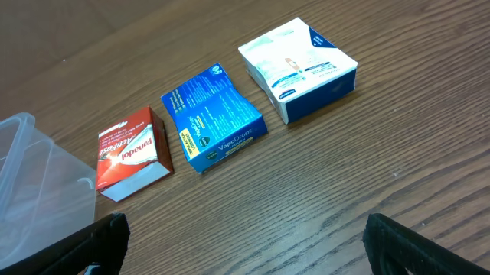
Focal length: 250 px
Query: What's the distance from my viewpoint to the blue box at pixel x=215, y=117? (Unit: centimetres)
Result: 24.5 centimetres
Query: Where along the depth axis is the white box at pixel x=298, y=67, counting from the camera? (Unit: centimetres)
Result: 23.7 centimetres
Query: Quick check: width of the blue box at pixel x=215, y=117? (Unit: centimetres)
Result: 7.5 centimetres
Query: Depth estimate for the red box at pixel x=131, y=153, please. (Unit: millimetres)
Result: 255 millimetres
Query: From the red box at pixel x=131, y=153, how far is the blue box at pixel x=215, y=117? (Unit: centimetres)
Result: 9.6 centimetres
